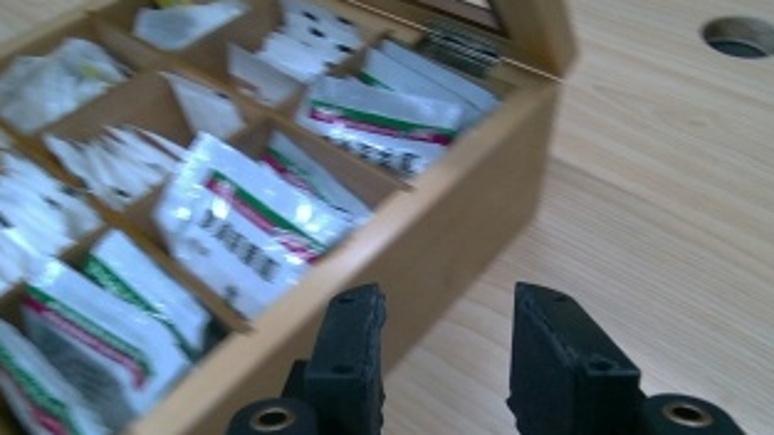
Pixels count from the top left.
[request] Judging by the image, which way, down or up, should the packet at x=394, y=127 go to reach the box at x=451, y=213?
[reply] down
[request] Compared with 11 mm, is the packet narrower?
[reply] no
